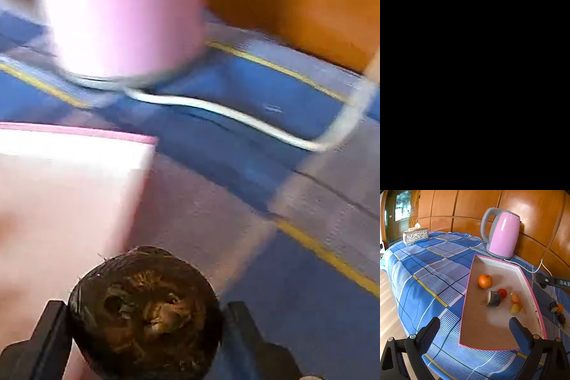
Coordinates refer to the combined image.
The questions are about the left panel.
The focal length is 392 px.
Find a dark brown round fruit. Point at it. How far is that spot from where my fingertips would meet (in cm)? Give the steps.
Where the fingertips would meet: pixel (147, 313), depth ≈ 12.9 cm
Dark brown round fruit: pixel (147, 328), depth ≈ 9.8 cm
Ahead = object depth − fingertip depth = 9.8 − 12.9 = -3.1 cm
Right of the fingertips ≈ 0.0 cm
Down from the fingertips ≈ -0.5 cm
Distance = √(ahead² + right² + down²) = √((-3.1)² + 0.0² + (-0.5)²) = 3.1 cm
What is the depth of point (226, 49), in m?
0.362
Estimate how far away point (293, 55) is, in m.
0.351
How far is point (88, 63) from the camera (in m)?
0.321
